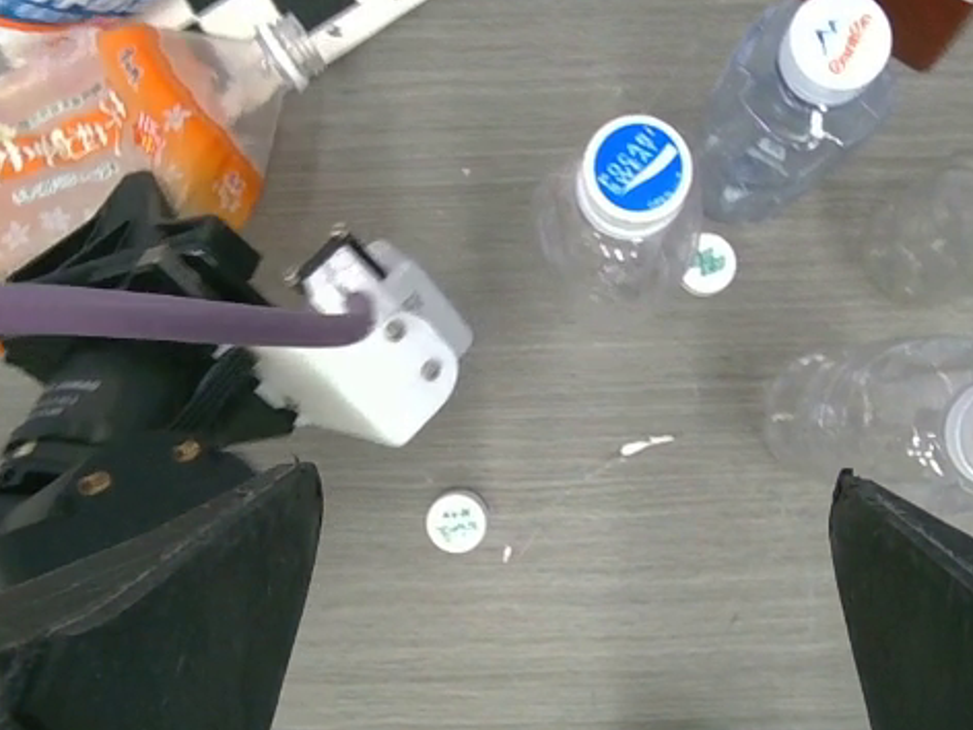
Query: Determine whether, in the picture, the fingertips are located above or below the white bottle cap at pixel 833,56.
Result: Below
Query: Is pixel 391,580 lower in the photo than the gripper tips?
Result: Yes
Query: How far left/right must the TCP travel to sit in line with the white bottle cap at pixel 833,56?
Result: Right 7.9 centimetres
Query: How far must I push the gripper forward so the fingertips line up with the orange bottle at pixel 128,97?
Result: 24.2 centimetres
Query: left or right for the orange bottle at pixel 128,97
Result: Left
